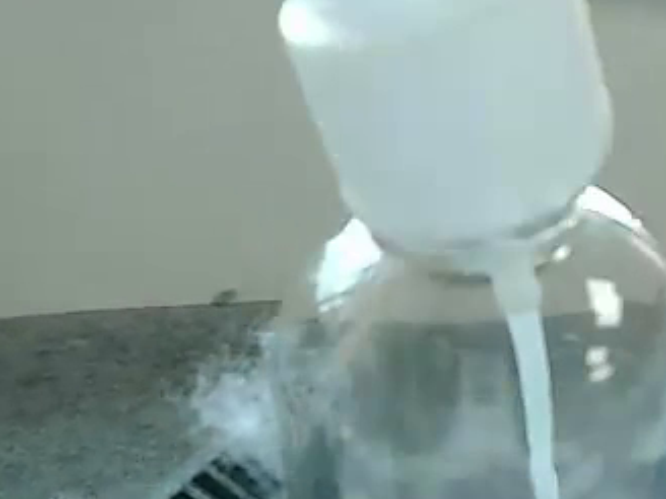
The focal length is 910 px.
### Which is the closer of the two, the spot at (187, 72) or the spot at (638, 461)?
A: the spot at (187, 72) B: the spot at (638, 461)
B

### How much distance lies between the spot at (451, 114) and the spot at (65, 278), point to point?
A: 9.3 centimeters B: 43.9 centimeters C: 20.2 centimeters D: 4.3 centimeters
B

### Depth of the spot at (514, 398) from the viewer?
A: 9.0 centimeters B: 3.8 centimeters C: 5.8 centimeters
A

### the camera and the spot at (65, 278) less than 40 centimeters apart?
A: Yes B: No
B

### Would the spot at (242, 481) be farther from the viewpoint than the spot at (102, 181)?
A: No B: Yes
A

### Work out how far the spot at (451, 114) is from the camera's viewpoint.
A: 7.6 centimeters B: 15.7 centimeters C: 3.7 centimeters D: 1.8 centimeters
A

